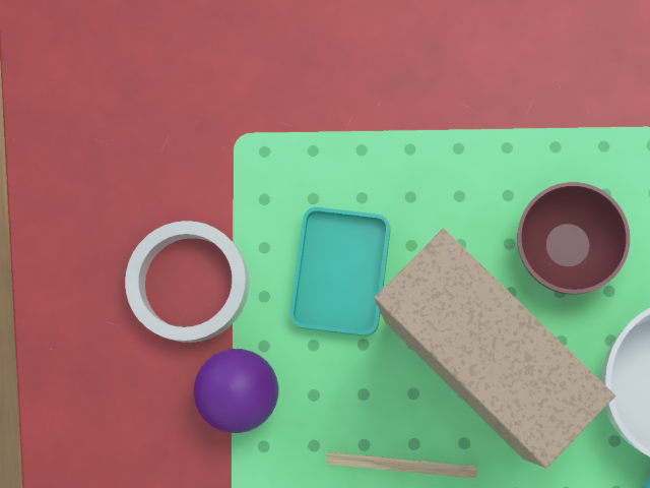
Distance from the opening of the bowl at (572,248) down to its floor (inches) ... 1.7 in
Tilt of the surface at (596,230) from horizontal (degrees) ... 41°
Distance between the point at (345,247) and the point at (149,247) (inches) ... 6.3 in
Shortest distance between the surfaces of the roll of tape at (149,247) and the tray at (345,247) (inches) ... 1.5 in
